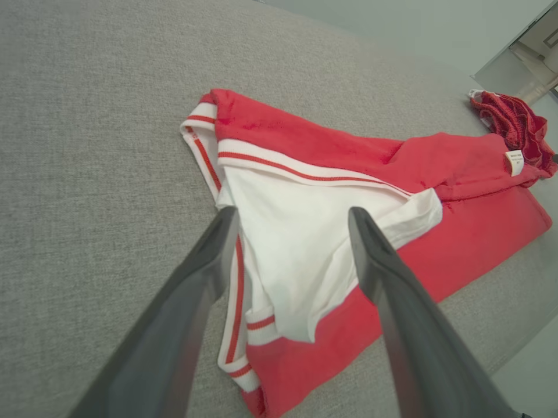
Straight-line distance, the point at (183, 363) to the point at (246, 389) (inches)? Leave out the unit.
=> 3.7
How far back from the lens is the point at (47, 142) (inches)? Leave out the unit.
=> 6.0
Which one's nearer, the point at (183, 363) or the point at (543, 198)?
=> point at (183, 363)
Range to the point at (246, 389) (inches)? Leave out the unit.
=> 5.6
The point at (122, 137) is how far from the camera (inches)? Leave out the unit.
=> 6.8
